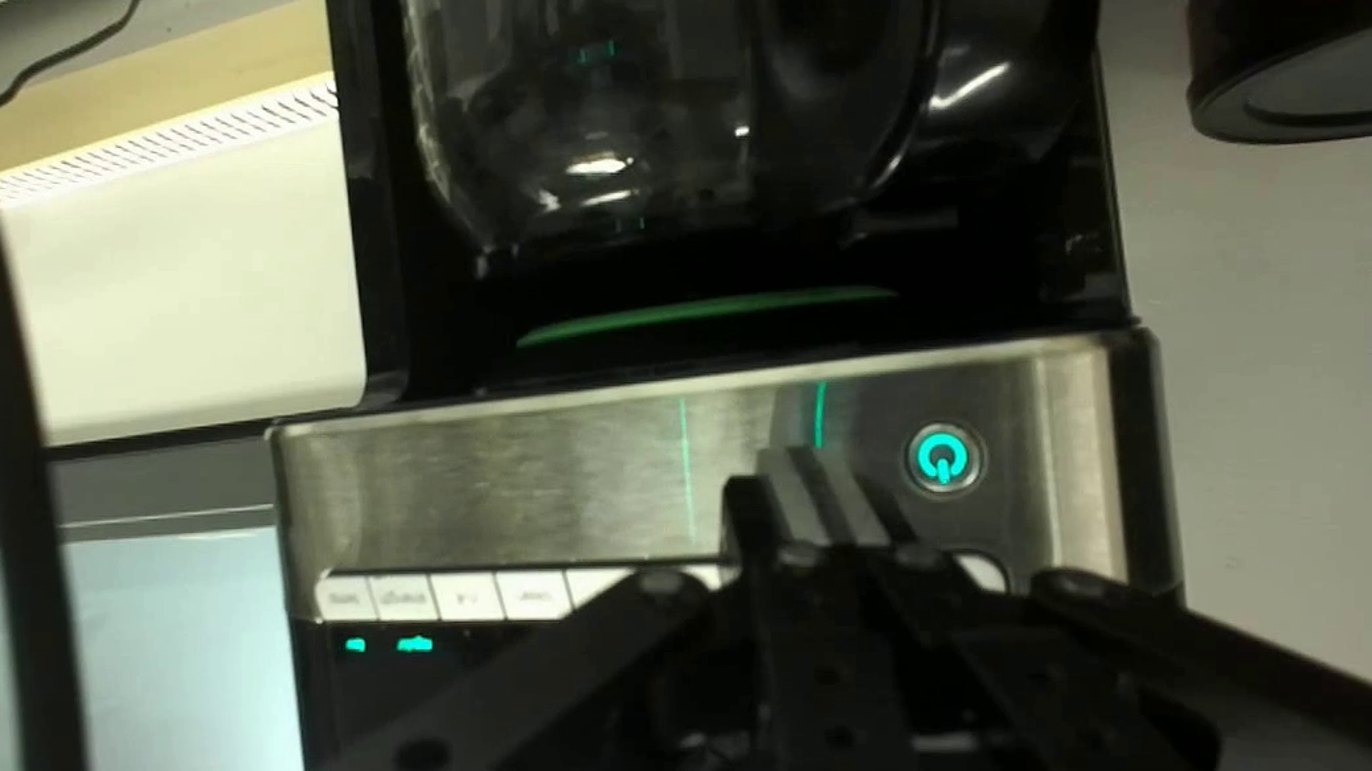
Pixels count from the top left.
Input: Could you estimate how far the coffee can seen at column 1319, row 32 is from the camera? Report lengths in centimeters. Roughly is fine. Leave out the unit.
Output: 24
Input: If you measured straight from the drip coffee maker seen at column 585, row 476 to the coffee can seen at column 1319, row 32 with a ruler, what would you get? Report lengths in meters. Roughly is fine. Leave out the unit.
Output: 0.22
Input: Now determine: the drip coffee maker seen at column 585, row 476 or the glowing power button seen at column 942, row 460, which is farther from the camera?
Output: drip coffee maker
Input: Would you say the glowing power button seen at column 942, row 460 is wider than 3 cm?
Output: No.
